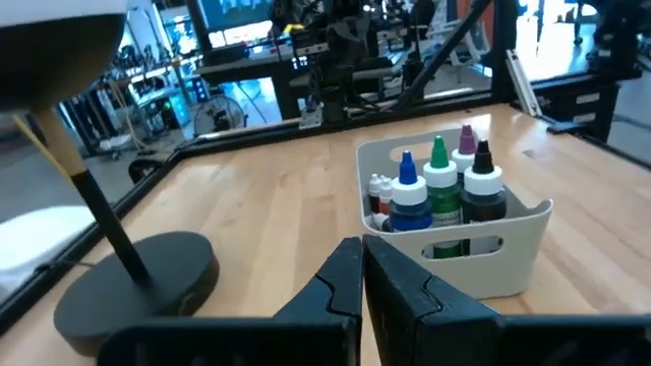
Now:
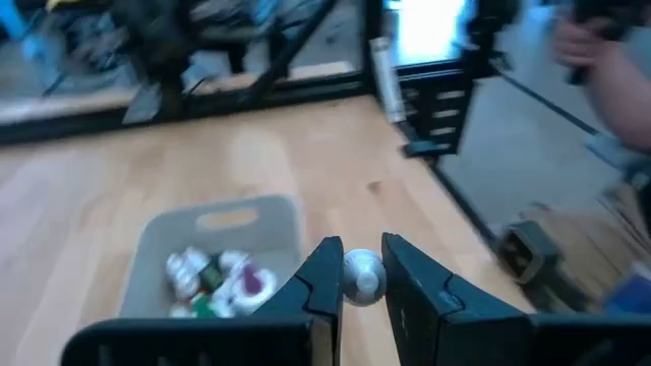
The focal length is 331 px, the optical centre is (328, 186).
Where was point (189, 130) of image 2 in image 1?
[346, 136]
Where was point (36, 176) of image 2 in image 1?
[241, 165]
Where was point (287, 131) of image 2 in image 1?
[430, 130]
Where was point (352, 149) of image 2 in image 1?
[496, 134]
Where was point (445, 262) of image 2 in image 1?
[621, 192]
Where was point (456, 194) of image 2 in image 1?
[618, 152]
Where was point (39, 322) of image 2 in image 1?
[272, 229]
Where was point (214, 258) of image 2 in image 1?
hidden
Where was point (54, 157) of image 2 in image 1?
[250, 156]
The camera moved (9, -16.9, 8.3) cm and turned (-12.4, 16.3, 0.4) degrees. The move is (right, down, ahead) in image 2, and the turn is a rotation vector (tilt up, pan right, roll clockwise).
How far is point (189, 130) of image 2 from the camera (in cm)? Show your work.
Match in image 1: (346, 136)
Lens distortion: small
With the camera's turn undone = (346, 136) rotated by (12.4, -16.3, -0.4) degrees = (248, 56)
Parallax in y = 56 − 130 = -74 px
Pixels from centre = 56 − 186 = -130 px
Depth = (focal length × move down − pixels from centre × move ahead) / parallax = (331 × (-16.9) − (-130) × 8.3) / (-74) = (-5593.9 − (-1079)) / (-74) = -4514.9 / (-74) = 61.0 cm
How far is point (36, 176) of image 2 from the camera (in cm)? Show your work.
Match in image 1: (241, 165)
Lens distortion: small
With the camera's turn undone = (241, 165) rotated by (12.4, -16.3, -0.4) degrees = (122, 84)
Parallax in y = 84 − 176 = -92 px
Pixels from centre = 84 − 186 = -102 px
Depth = (focal length × move down − pixels from centre × move ahead) / parallax = (331 × (-16.9) − (-102) × 8.3) / (-92) = (-5593.9 − (-846.6)) / (-92) = -4747.3 / (-92) = 51.6 cm
